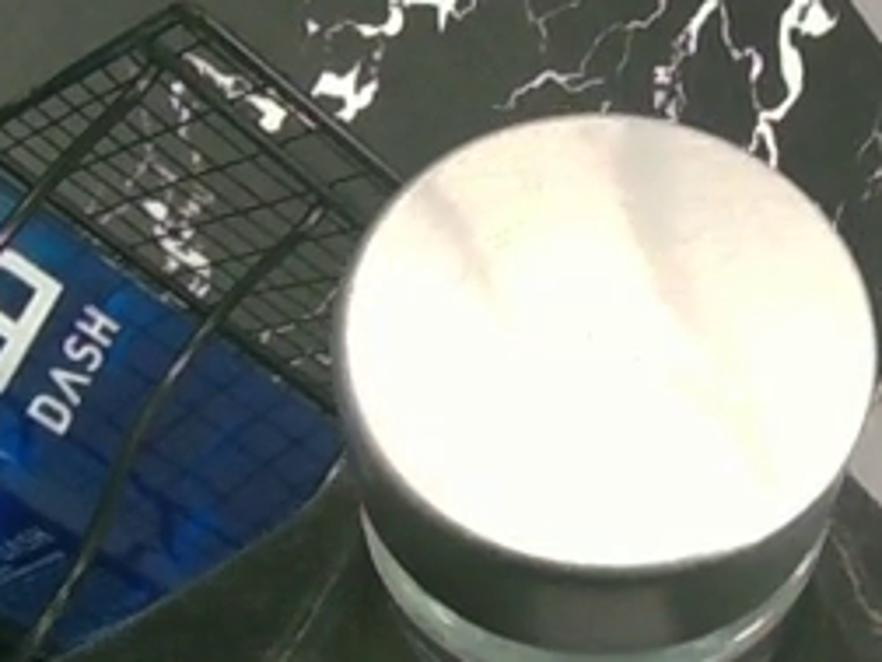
Q: open gripper how much for the silver cap?
A: Approximately 35 millimeters
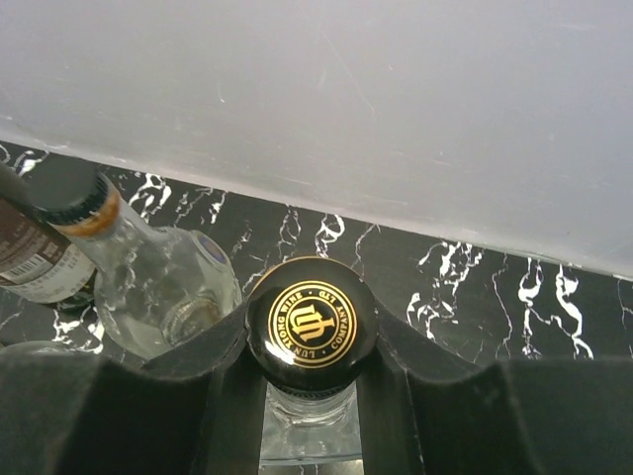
Q: open gripper how much for the black cap at pixel column 311, row 312?
A: Approximately 32 millimeters
